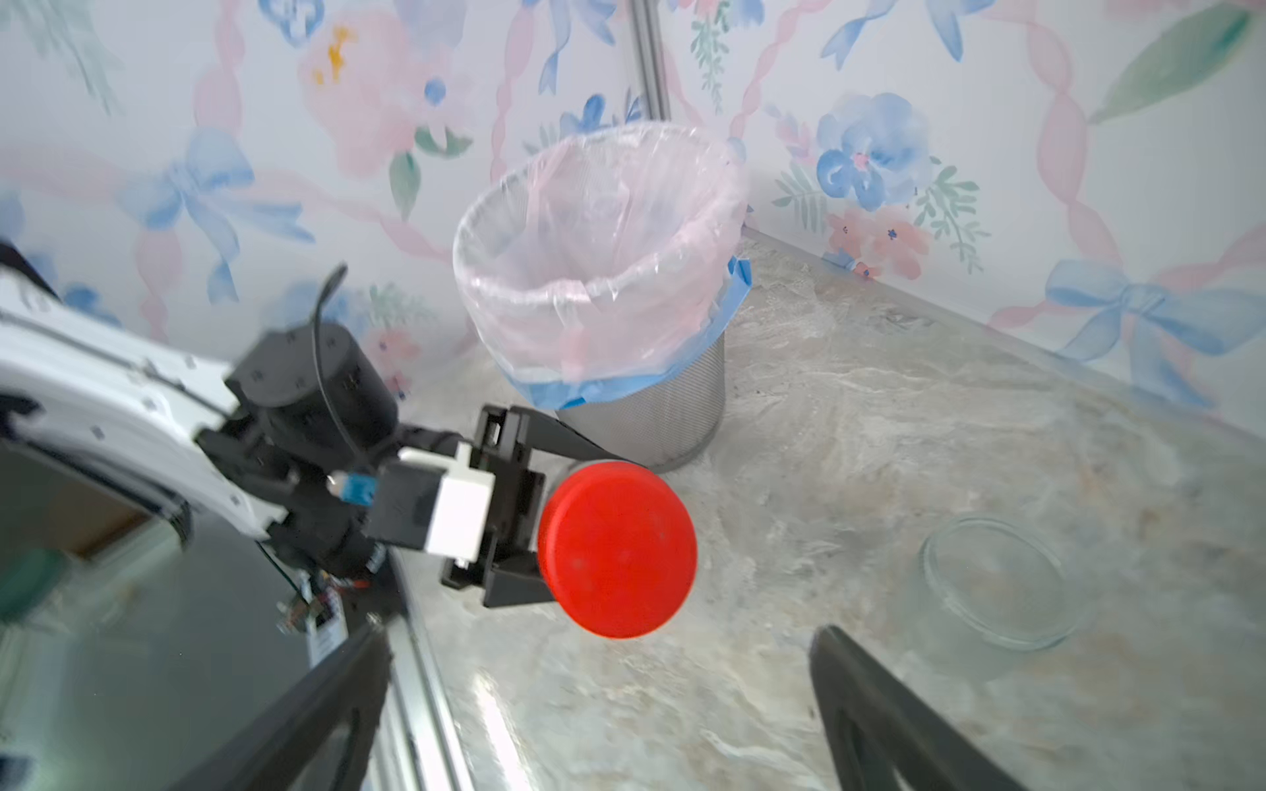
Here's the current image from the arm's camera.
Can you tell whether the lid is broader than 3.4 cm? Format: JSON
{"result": true}
